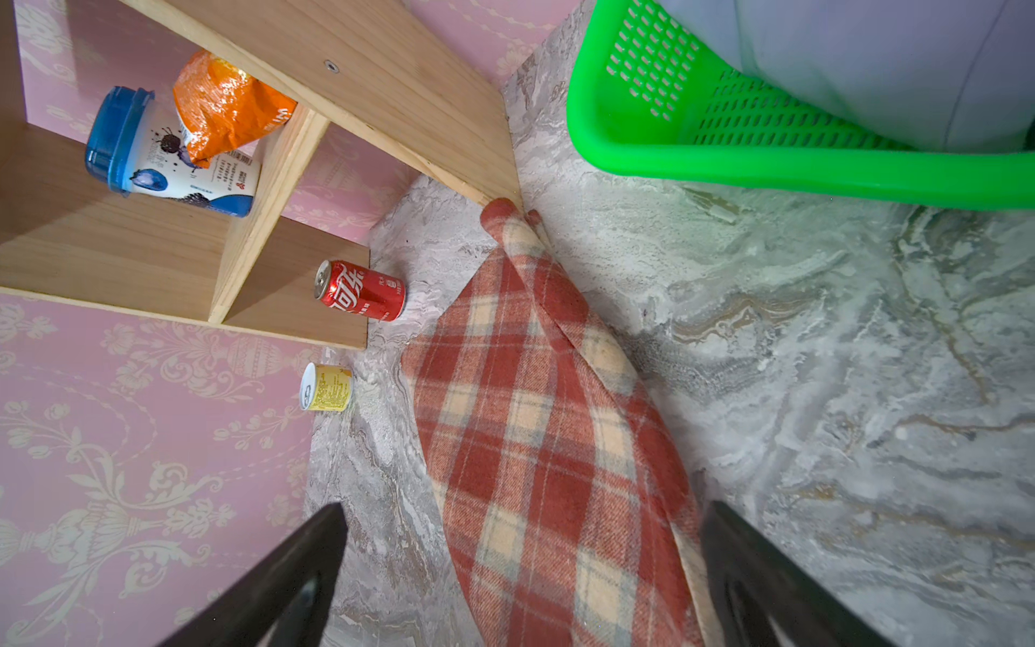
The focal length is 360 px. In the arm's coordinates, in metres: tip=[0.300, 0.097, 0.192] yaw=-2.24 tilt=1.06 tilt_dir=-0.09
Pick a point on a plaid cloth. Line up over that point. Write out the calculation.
Plaid cloth: at (562, 486)
Spot straight below the gripper: (732, 491)
Error right in the picture ≈ -0.114 m
Error up in the picture ≈ -0.001 m
Picture right, in the arm's axes = (cos(yaw), sin(yaw)) = (cos(-2.24), sin(-2.24)) = (-0.620, -0.784)
Picture up, in the arm's axes = (-sin(yaw), cos(yaw)) = (0.784, -0.620)
Move = error right * picture right + error up * picture up = -0.114 * (-0.620, -0.784) + (-0.001) * (0.784, -0.620) = (0.070, 0.090) m
Goal = tip + move = (0.300, 0.097) + (0.070, 0.090) = (0.370, 0.187) m
Length of the move = sqrt(0.070^2 + 0.090^2) = 0.114 m
Already lined up (within 0.02 m)? 0.114 >= 0.02, so no
